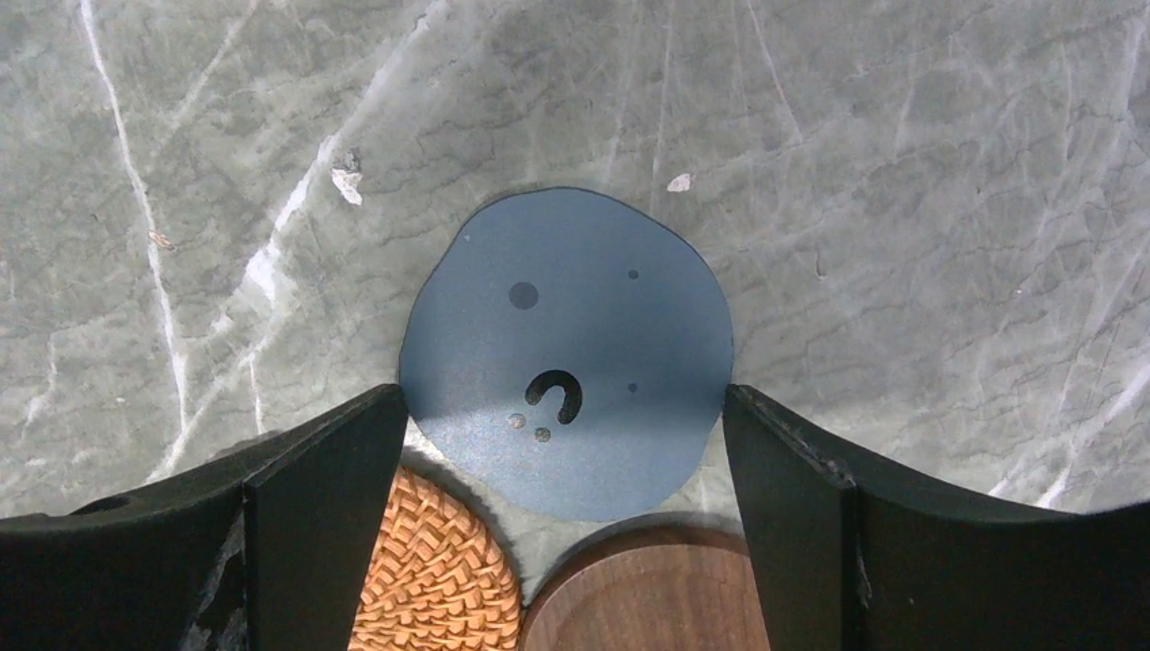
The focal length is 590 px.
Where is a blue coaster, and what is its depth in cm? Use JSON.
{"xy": [568, 353], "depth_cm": 14.7}
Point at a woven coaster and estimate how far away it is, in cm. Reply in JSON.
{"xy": [441, 586], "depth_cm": 16.6}
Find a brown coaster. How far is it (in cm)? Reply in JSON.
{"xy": [652, 593], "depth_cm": 16.9}
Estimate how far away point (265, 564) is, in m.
0.086
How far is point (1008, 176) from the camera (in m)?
0.135
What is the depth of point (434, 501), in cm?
15.7
